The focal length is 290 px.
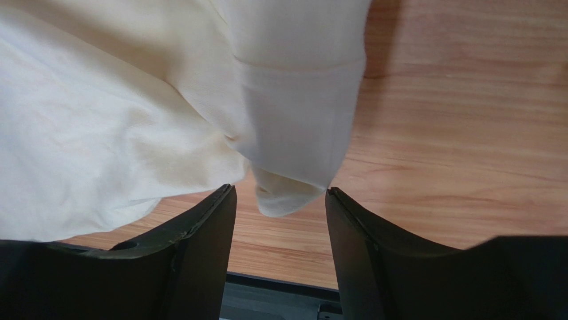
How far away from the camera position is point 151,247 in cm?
7.4

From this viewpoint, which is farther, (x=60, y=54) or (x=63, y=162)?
(x=63, y=162)

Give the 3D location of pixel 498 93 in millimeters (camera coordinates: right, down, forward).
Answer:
(109, -33, 142)

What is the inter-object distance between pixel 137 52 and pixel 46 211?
0.258 meters

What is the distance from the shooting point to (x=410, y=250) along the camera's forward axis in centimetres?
6.8

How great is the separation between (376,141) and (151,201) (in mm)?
198

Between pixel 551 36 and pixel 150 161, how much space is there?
241mm

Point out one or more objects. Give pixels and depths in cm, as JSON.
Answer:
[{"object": "sleeve hem", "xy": [296, 113], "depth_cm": 15.7}]

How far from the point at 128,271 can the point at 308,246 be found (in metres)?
0.230

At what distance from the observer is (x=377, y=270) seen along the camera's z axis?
0.227ft

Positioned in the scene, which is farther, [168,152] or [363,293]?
[168,152]

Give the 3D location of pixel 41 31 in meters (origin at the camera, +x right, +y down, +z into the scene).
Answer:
(-0.137, -0.073, 0.163)

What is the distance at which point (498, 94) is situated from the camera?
0.466ft

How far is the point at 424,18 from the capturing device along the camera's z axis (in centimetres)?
12.6

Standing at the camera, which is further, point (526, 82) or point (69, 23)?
point (69, 23)

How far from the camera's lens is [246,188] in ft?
0.742

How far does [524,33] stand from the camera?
123 millimetres

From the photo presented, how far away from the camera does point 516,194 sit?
0.594ft
